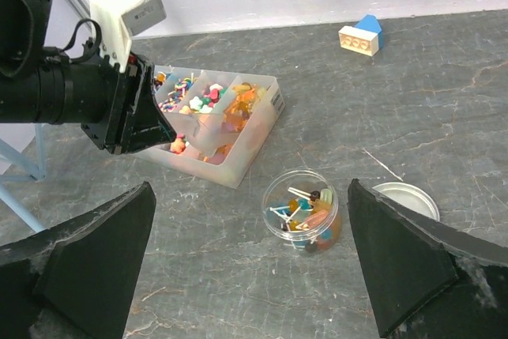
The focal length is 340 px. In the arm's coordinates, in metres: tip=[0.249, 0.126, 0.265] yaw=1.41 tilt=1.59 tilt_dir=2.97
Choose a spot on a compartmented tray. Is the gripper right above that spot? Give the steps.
Compartmented tray: pixel (200, 126)
Going straight down, the gripper lands at: (336, 327)
Offset right in the image ~ -0.157 m
Offset up in the image ~ 0.285 m
Image right, in the arm's axes = (cos(yaw), sin(yaw)) = (cos(1.41), sin(1.41)) = (0.160, 0.987)
Image up, in the arm's axes = (-sin(yaw), cos(yaw)) = (-0.987, 0.160)
Move = offset right * image right + offset up * image up = -0.157 * (0.160, 0.987) + 0.285 * (-0.987, 0.160) = (-0.306, -0.109) m
New position = tip + move = (0.249, 0.126) + (-0.306, -0.109) = (-0.057, 0.017) m
Length of the move = sqrt((-0.306)**2 + (-0.109)**2) = 0.325 m
Lined up (within 0.02 m)? 0.325 >= 0.02, so no
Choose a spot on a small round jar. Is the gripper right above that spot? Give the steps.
Small round jar: pixel (302, 217)
Going straight down, the gripper lands at: (336, 327)
Offset right in the image ~ -0.017 m
Offset up in the image ~ 0.111 m
Image right, in the arm's axes = (cos(yaw), sin(yaw)) = (cos(1.41), sin(1.41)) = (0.160, 0.987)
Image up, in the arm's axes = (-sin(yaw), cos(yaw)) = (-0.987, 0.160)
Move = offset right * image right + offset up * image up = -0.017 * (0.160, 0.987) + 0.111 * (-0.987, 0.160) = (-0.112, 0.001) m
New position = tip + move = (0.249, 0.126) + (-0.112, 0.001) = (0.137, 0.127) m
Length of the move = sqrt((-0.112)**2 + 0.001**2) = 0.112 m
Lined up (within 0.02 m)? 0.112 >= 0.02, so no
